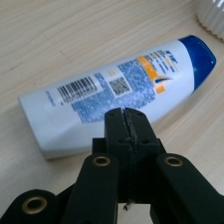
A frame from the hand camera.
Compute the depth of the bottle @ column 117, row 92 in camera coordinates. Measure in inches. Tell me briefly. Estimated at 6.3 inches.
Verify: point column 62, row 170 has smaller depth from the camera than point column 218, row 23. yes
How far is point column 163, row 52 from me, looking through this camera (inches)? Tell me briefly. About 7.2 inches.
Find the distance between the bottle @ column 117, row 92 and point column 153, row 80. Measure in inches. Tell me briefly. approx 1.3 inches
